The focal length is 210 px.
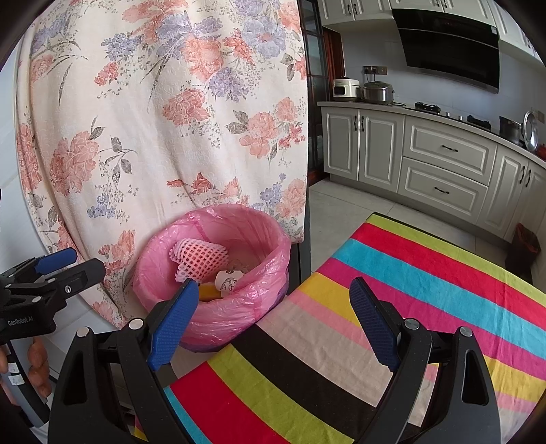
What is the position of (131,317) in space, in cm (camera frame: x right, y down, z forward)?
(-30.0, 19.3, 33.6)

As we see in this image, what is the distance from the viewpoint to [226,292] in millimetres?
332

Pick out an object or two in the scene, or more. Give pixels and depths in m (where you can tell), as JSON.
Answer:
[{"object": "bright striped cloth", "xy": [410, 290], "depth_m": 0.269}, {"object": "range hood", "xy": [450, 44]}]

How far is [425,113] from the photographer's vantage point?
1002 millimetres

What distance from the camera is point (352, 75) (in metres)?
1.676

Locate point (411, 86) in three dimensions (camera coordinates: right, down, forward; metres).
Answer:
(1.255, -1.274, 1.296)

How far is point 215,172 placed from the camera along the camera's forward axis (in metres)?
0.394

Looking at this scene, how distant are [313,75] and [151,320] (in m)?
2.271

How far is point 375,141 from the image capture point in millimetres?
1436

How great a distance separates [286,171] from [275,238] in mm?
302

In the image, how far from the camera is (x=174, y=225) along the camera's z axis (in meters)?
0.373

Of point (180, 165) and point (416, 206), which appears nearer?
point (180, 165)

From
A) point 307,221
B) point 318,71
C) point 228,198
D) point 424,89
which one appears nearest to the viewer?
point 228,198

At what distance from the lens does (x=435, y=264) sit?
0.967 ft

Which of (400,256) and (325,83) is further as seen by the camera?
(325,83)

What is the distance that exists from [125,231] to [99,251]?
0.204 ft

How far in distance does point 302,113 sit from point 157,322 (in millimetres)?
583

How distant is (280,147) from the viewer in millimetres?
515
